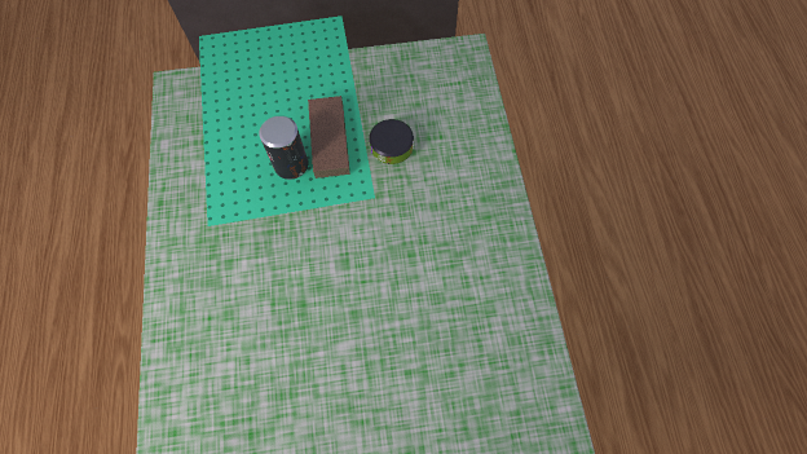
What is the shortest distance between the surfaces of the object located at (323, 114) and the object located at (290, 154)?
1.1 cm.
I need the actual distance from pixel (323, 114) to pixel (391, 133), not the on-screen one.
14.1 cm.
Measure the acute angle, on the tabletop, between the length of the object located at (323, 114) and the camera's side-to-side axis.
83°.
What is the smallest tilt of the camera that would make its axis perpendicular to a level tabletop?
24°.
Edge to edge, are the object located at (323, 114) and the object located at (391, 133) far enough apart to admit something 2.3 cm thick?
Yes.
